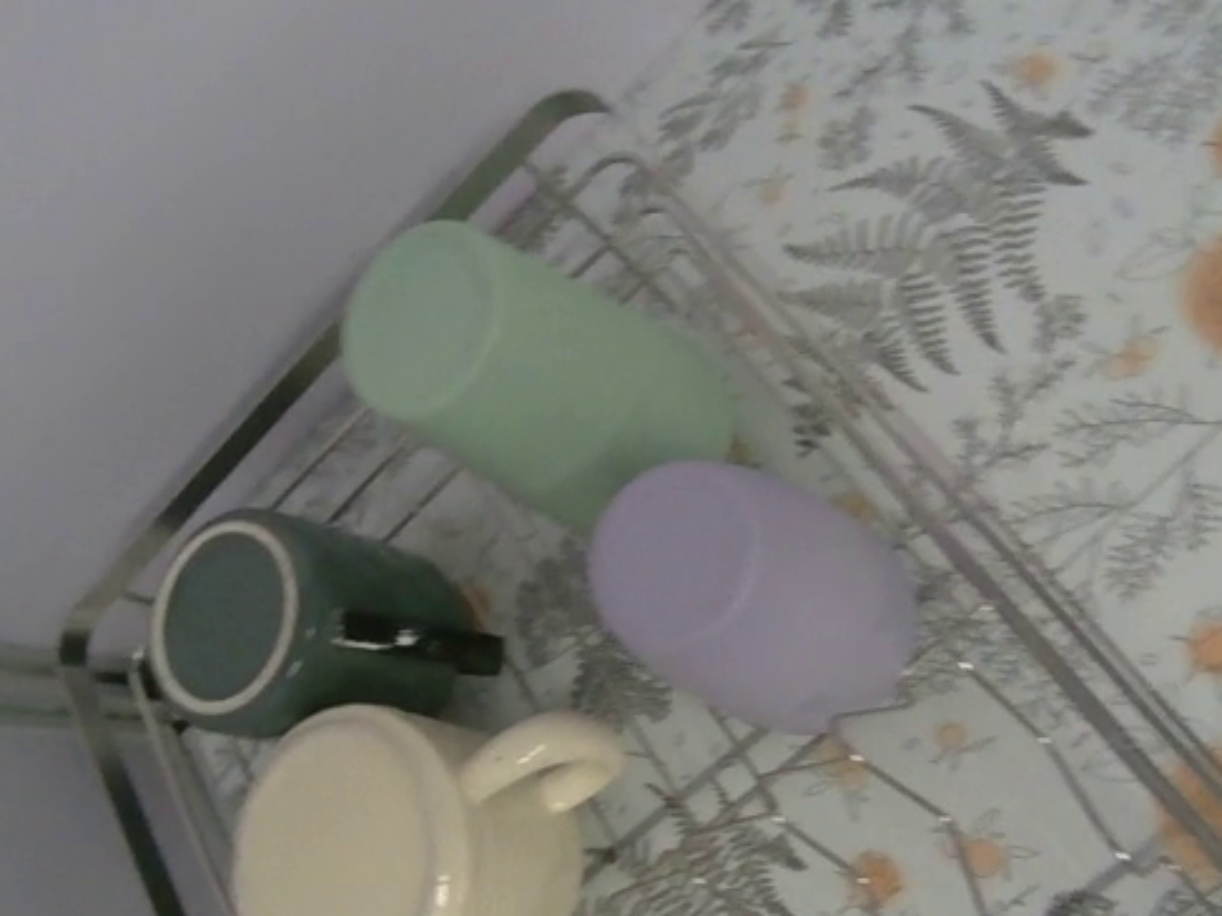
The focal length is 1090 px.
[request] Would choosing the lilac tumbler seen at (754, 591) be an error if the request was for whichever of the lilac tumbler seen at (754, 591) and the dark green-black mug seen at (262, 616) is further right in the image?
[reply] no
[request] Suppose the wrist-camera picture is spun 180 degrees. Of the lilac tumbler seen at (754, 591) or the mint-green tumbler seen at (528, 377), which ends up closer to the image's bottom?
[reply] the mint-green tumbler
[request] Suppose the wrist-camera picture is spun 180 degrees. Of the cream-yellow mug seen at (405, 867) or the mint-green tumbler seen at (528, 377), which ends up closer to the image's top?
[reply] the cream-yellow mug
